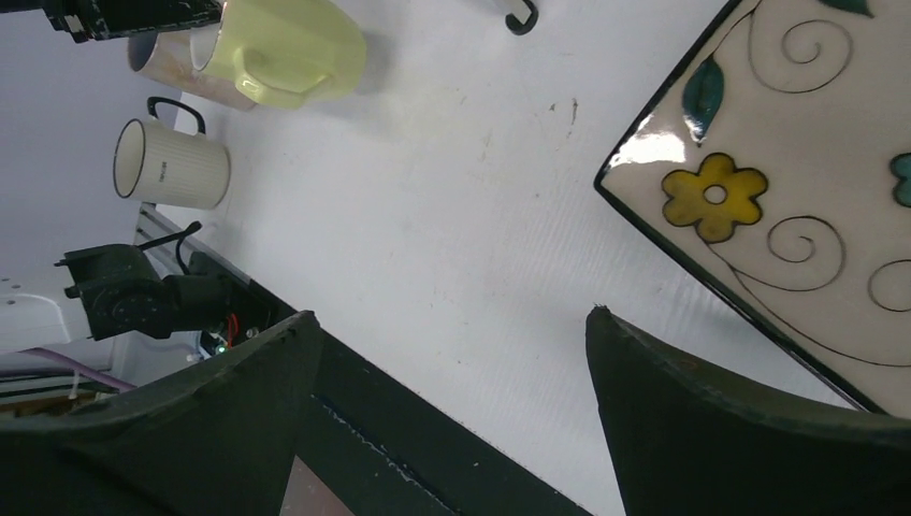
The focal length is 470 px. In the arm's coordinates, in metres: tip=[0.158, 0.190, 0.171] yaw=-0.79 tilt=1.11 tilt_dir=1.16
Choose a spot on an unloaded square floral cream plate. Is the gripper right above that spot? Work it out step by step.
Unloaded square floral cream plate: at (816, 215)
Where the gripper would land: (615, 311)
Offset right in the picture: about 0.099 m
Offset up in the picture: about 0.046 m
Picture right, in the arm's axes = (cos(yaw), sin(yaw)) = (cos(-0.79), sin(-0.79)) = (0.704, -0.710)
Picture up, in the arm's axes = (-sin(yaw), cos(yaw)) = (0.710, 0.704)
Move = offset right * picture right + offset up * picture up = 0.099 * (0.704, -0.710) + 0.046 * (0.710, 0.704) = (0.102, -0.038) m
Target = tip + move = (0.158, 0.190) + (0.102, -0.038) = (0.260, 0.152) m
Length of the move = sqrt(0.102^2 + (-0.038)^2) = 0.109 m
Lined up (within 0.02 m)? 0.109 >= 0.02, so no
